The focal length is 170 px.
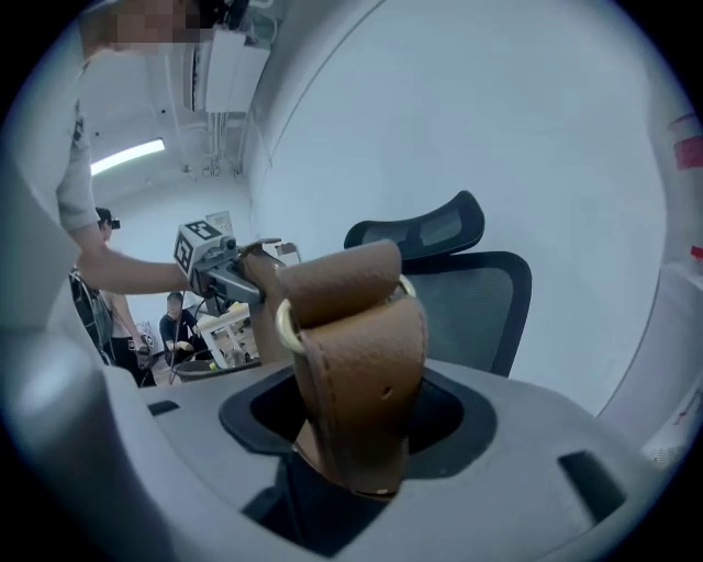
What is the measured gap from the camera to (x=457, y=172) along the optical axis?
41.4 cm

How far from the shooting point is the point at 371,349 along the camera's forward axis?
68 millimetres

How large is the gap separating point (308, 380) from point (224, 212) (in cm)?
369.3

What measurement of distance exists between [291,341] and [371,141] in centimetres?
81.8

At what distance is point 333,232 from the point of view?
3.328 ft

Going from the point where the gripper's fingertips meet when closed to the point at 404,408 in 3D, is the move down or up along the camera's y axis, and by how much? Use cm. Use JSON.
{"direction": "down", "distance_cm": 2.2}

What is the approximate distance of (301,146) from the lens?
3.236ft

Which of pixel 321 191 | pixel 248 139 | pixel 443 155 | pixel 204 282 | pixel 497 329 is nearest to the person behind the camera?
pixel 204 282

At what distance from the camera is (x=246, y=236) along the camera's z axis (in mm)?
2858

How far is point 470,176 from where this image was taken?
38.9 centimetres

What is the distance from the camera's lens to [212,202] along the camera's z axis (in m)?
2.404

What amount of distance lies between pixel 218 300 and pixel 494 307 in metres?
0.520

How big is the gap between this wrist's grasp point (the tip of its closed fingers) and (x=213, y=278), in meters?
0.225

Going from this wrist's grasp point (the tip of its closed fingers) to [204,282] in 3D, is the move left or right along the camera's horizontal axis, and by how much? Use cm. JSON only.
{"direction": "left", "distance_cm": 22.2}

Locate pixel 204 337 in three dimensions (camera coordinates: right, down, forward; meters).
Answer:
(-0.973, 0.402, 0.838)

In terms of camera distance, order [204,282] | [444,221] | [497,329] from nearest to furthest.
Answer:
1. [204,282]
2. [497,329]
3. [444,221]

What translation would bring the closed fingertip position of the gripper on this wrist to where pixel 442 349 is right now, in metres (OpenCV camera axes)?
(0.213, 0.114, 0.226)

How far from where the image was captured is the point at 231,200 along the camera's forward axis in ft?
8.516

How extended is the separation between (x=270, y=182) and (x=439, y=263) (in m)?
2.021

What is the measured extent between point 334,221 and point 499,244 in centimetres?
83.5

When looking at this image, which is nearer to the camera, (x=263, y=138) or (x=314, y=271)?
(x=314, y=271)

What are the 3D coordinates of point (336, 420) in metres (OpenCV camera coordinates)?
(-0.008, 0.075, 0.070)

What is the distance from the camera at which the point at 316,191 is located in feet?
3.332

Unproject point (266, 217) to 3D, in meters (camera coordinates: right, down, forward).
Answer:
(-1.253, -0.860, 2.175)

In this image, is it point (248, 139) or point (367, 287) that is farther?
point (248, 139)

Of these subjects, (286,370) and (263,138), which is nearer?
(286,370)

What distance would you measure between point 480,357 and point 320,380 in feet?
1.200
